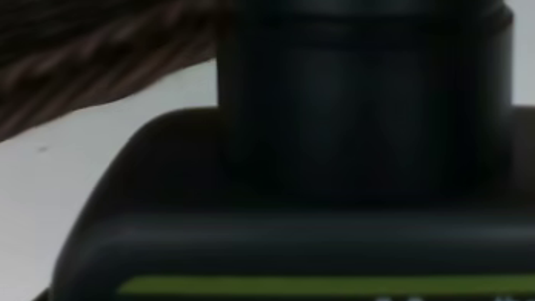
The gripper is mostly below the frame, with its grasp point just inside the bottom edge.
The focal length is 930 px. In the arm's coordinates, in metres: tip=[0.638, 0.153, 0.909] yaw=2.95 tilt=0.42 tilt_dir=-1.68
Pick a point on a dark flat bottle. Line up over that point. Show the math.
Dark flat bottle: pixel (369, 220)
Where the gripper would land: (364, 299)
Offset right in the image ~ 0.001 m
Offset up in the image ~ 0.015 m
Image right, in the arm's axes = (cos(yaw), sin(yaw)) = (cos(2.95), sin(2.95)) = (-0.982, 0.190)
Image up, in the arm's axes = (-sin(yaw), cos(yaw)) = (-0.190, -0.982)
Move = offset right * image right + offset up * image up = 0.001 * (-0.982, 0.190) + 0.015 * (-0.190, -0.982) = (-0.004, -0.015) m
Goal = tip + move = (0.638, 0.153) + (-0.004, -0.015) = (0.634, 0.138) m
Distance to move = sqrt((-0.004)**2 + (-0.015)**2) = 0.016 m
Lined up already (within 0.02 m)? 0.016 < 0.02, so yes
